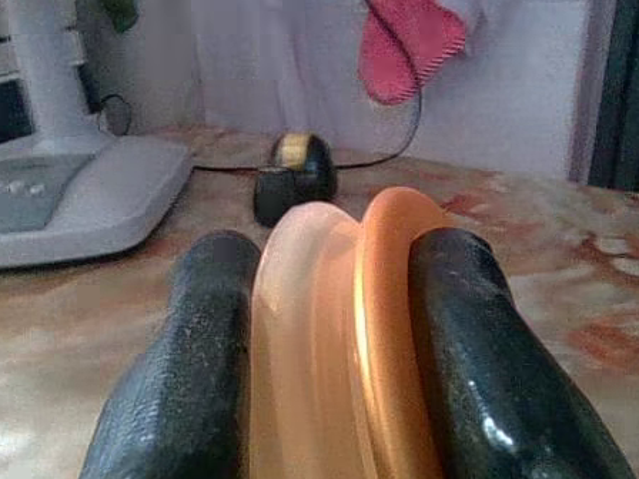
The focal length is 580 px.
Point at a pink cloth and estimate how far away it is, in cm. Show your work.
Pixel: (410, 17)
Opposite edges: (365, 19), (465, 30)
Size in the image = √((465 − 365)² + (30 − 19)²) = 101 px
Actual size ≈ 11.2 cm
Distance = focal length × actual size ÷ size in the image = 580 × 11.2 ÷ 101 = 64.3 cm
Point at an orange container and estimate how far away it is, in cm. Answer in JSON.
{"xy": [361, 369], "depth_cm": 7.4}
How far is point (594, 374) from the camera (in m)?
0.30
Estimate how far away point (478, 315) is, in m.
0.07
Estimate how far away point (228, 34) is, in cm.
72.9
